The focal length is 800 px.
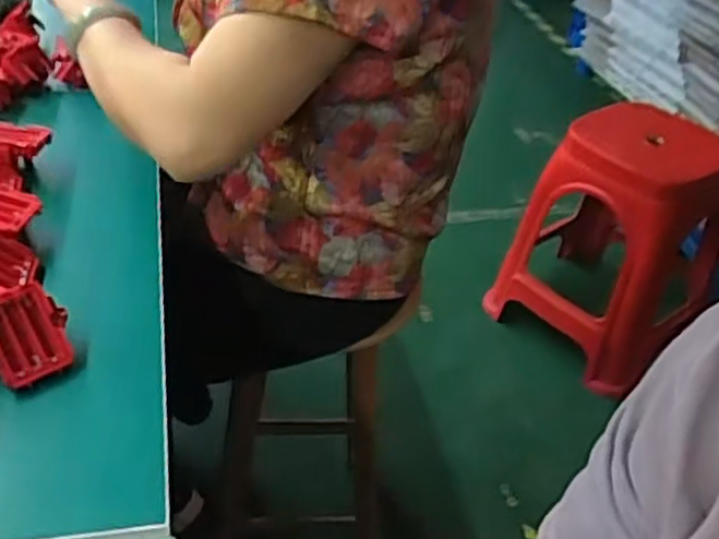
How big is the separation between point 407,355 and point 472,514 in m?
0.377

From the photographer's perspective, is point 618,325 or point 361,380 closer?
point 361,380

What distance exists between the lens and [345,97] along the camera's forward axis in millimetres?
773

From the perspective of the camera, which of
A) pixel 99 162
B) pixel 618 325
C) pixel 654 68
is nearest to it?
pixel 99 162

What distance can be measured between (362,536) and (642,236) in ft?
2.594

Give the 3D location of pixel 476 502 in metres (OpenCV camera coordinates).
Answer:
(0.235, 0.468, 1.607)

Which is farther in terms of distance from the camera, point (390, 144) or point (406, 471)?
point (406, 471)

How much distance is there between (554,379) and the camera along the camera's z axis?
1771mm

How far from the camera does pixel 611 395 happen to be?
69.60 inches

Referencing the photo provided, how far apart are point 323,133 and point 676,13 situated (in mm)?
1734

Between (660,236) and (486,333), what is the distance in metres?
0.464

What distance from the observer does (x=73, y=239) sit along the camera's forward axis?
0.731m

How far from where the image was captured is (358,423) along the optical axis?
118.1 cm

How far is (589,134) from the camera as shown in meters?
1.674

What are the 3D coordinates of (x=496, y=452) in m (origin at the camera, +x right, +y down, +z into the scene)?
(0.286, 0.380, 1.663)

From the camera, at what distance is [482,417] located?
1712 millimetres

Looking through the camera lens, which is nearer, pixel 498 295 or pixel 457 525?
pixel 457 525

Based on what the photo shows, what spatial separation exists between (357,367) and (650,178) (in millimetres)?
795

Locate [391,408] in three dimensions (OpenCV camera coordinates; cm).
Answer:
(6.7, 29.4, 169.1)

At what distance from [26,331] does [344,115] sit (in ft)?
1.211

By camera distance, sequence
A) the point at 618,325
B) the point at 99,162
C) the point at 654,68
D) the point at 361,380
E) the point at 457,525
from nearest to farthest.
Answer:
1. the point at 99,162
2. the point at 361,380
3. the point at 457,525
4. the point at 618,325
5. the point at 654,68

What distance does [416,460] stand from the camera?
162.8cm

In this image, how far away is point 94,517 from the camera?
0.514 metres
